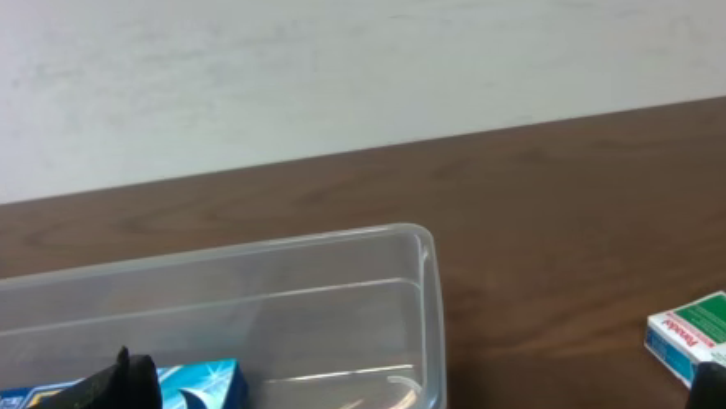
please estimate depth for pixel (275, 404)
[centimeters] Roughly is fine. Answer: Approximately 33 cm.
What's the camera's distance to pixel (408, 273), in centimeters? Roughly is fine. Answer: Somewhere near 30 cm.
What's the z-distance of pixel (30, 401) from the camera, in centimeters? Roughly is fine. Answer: 32 cm.
